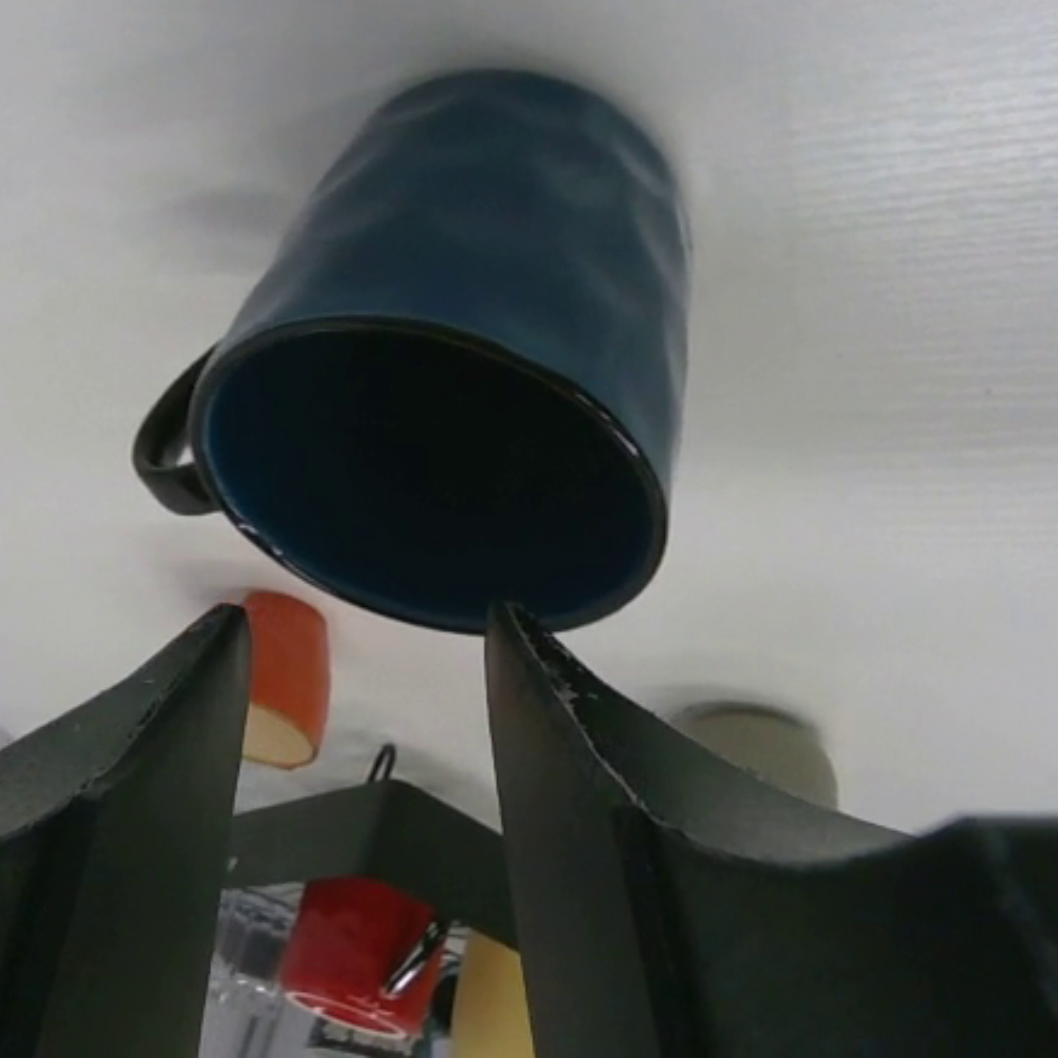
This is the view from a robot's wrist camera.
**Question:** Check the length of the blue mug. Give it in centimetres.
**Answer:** 11.5

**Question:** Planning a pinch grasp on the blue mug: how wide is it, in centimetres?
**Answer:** 7.6

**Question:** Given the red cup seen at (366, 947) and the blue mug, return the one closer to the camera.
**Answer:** blue mug

